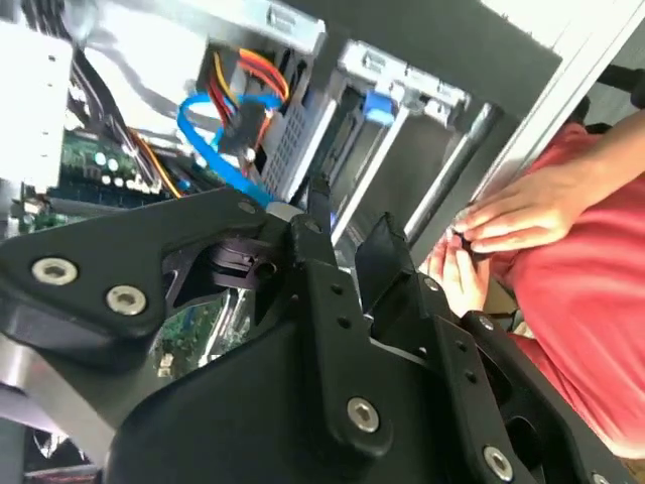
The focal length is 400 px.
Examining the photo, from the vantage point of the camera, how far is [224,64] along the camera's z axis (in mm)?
188

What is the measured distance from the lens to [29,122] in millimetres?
154

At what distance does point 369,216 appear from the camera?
1.054 ft

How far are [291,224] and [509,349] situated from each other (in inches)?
2.76

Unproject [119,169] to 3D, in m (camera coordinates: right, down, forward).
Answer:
(-0.163, -0.057, 0.323)

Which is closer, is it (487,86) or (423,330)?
(423,330)

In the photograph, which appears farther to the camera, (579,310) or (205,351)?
(579,310)

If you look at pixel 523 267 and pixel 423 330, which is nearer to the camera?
pixel 423 330

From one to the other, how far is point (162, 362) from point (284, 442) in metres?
0.441

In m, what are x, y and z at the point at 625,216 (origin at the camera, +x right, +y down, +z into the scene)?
(0.475, -0.037, 0.616)

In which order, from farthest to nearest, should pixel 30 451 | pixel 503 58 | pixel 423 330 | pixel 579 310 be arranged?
1. pixel 579 310
2. pixel 30 451
3. pixel 503 58
4. pixel 423 330

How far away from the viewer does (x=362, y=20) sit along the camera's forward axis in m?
0.164

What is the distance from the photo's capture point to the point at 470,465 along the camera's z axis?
6.3 centimetres

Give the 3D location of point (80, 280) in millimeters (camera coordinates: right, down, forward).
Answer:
(-39, 7, 65)

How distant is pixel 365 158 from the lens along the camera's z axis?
23.4cm

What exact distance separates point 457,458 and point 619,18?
1.780 feet

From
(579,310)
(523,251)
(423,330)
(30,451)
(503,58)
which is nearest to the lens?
(423,330)

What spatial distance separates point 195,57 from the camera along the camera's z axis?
30.9 centimetres

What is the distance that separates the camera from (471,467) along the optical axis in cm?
6.3

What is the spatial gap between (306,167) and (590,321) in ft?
2.033

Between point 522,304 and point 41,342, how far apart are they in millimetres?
817

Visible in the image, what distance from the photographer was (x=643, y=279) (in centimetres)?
58.0

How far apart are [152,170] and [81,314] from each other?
245 mm
